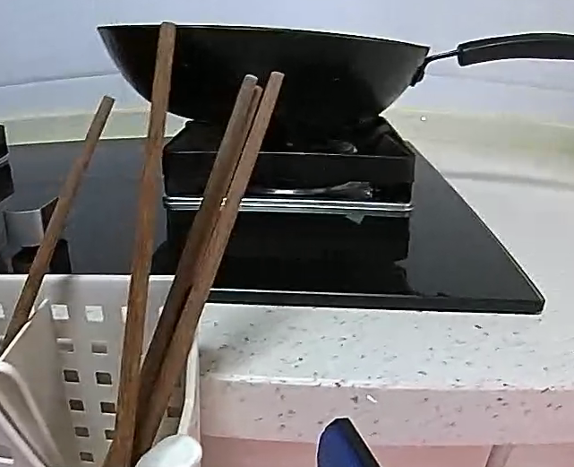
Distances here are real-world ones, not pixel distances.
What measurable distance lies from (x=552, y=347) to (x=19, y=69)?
0.820 metres

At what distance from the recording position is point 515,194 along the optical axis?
563 mm

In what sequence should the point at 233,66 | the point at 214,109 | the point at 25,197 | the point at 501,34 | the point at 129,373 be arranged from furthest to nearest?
the point at 501,34
the point at 25,197
the point at 214,109
the point at 233,66
the point at 129,373

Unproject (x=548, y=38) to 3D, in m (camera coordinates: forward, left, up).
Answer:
(0.456, -0.254, 0.181)

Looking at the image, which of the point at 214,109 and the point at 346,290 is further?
the point at 214,109

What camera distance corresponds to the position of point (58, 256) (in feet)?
1.187

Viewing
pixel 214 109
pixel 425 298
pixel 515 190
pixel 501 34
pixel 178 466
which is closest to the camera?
pixel 178 466

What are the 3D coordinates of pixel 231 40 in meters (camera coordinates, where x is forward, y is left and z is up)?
(0.365, 0.033, 0.133)

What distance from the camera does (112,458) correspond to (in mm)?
201

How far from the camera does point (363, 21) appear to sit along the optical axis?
2.494 ft

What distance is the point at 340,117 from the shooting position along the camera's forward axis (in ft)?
1.443

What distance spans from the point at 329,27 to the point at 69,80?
401 millimetres

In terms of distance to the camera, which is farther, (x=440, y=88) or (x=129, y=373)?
(x=440, y=88)

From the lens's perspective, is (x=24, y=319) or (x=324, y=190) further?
(x=324, y=190)

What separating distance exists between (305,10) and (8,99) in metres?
0.488

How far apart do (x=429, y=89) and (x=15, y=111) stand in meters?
0.648

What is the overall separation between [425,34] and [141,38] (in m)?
0.514

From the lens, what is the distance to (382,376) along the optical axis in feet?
0.839

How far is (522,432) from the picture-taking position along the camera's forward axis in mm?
260

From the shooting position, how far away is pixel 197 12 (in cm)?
75.6

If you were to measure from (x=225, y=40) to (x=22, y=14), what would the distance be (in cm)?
56.4

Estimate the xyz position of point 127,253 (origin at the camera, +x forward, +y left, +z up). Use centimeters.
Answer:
(36.9, 10.9, -1.3)

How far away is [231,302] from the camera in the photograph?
321mm
